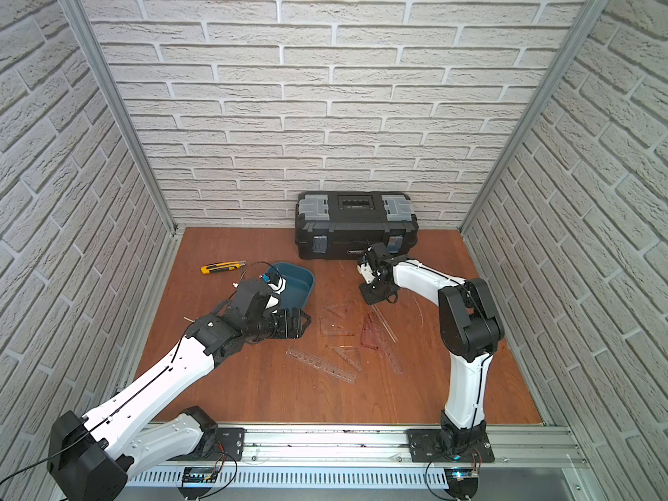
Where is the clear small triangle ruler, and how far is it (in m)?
(350, 355), 0.903 m
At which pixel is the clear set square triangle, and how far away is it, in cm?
(327, 328), 95.4 cm
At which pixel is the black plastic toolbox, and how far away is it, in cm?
(373, 225), 99.9 cm
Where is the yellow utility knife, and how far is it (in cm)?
(219, 266), 109.7 cm
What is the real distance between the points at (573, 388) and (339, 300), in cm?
64.1
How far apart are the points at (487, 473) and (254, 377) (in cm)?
61.3
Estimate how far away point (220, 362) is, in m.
0.54
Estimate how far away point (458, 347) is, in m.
0.55
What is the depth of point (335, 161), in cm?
104.7
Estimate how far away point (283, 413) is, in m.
0.81
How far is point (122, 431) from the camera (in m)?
0.41
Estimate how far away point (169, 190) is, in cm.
113.2
